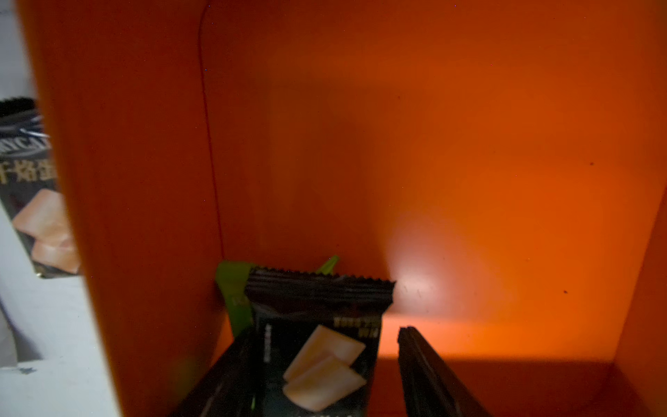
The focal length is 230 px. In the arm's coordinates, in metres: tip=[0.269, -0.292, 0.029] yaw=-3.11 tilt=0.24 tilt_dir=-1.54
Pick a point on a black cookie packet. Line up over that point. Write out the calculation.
Black cookie packet: at (317, 324)
Where the gripper would land: (330, 336)
Gap right in the image ~ -0.003 m
Gap up in the image ~ 0.020 m
Image right, in the arm's axes = (cos(yaw), sin(yaw)) = (cos(-3.11), sin(-3.11)) = (-1.000, -0.032)
Image up, in the arm's axes = (-sin(yaw), cos(yaw)) = (0.032, -1.000)
Move = gap right * image right + gap up * image up = -0.003 * (-1.000, -0.032) + 0.020 * (0.032, -1.000) = (0.004, -0.020) m
New position = tip + move = (0.269, -0.292) + (0.004, -0.020) = (0.273, -0.312) m
Length of the move = sqrt(0.004**2 + (-0.020)**2) = 0.02040 m
Already lined up (within 0.02 m)? 0.02040 >= 0.02, so no
